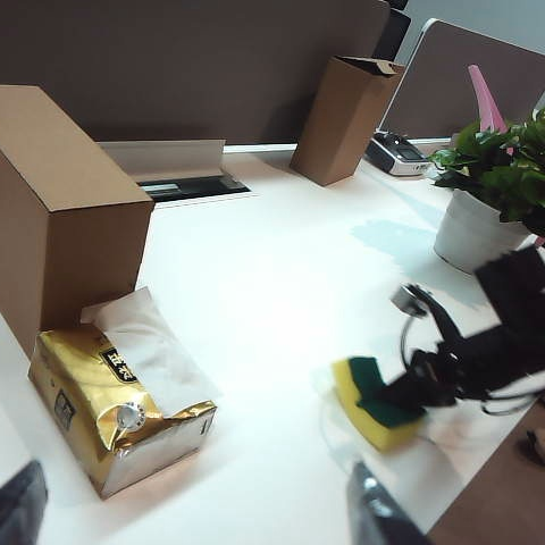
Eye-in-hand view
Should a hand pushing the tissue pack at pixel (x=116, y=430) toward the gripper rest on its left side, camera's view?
yes
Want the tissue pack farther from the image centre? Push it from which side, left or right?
right
